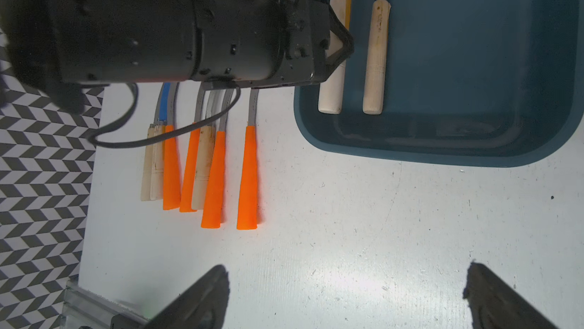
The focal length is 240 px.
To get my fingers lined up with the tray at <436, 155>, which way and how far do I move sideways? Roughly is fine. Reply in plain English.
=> Relative to the jaws, the side-to-side position of the tray at <436, 155> is 0.09 m right.
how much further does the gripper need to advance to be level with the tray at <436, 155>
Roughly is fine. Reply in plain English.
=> Along where the gripper points, the separation between its tips and the tray at <436, 155> is 0.11 m.
